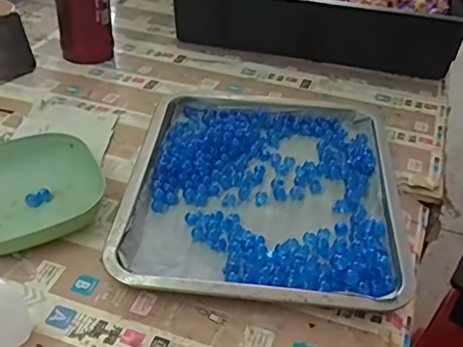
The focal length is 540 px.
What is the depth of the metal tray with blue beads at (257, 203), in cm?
55.1
